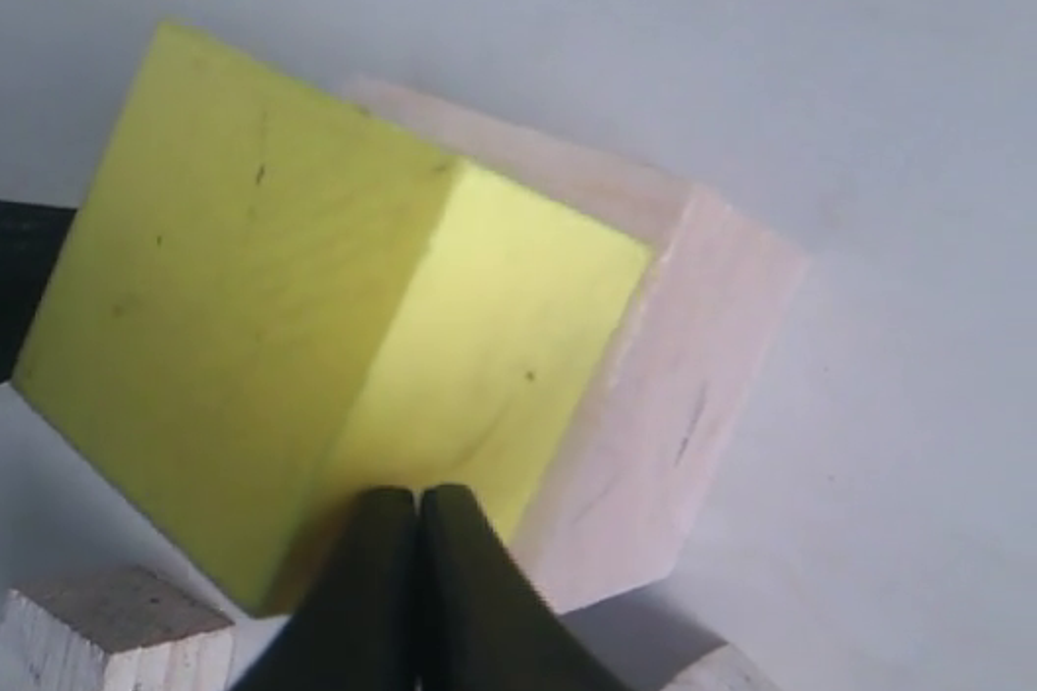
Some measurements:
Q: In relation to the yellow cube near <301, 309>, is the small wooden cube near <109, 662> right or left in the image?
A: left
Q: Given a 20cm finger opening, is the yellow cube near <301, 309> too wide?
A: No
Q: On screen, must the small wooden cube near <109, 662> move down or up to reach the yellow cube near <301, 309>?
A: up
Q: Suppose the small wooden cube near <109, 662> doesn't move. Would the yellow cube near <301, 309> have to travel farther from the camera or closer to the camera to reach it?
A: farther
